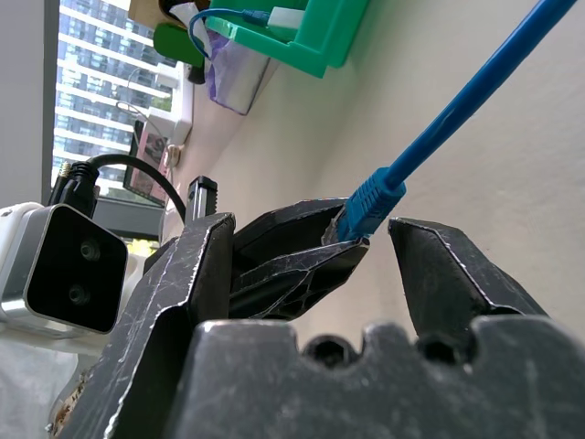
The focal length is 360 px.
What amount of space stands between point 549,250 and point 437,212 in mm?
50

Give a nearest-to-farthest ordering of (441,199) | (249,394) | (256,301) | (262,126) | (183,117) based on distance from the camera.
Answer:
(249,394) < (256,301) < (441,199) < (262,126) < (183,117)

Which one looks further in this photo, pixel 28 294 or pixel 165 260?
pixel 28 294

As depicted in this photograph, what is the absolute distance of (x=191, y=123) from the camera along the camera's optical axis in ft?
2.070

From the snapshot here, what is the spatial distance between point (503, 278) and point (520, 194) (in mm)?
87

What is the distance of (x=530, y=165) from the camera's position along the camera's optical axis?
13.4cm

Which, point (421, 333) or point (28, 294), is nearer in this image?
point (421, 333)

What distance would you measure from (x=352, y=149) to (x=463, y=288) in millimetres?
169

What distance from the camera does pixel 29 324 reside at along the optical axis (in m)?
0.133

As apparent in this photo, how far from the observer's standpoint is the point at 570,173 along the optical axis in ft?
0.400

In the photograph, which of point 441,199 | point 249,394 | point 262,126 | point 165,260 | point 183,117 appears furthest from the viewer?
point 183,117

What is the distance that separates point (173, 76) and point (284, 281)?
2.119ft

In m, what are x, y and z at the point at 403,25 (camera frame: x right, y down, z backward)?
(0.068, -0.111, -0.204)

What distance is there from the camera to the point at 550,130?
0.130 meters

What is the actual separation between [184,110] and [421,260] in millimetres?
598

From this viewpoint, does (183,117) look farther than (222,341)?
Yes

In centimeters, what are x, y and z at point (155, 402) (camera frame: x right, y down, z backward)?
(-2.2, 3.2, -6.3)

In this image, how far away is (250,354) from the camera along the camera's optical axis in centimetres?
5.4

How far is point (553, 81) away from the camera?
0.430 feet

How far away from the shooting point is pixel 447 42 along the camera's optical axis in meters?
0.176

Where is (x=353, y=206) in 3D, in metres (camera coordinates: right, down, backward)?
(0.021, -0.004, -0.110)

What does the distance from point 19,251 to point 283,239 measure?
0.309ft

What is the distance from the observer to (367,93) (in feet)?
0.729
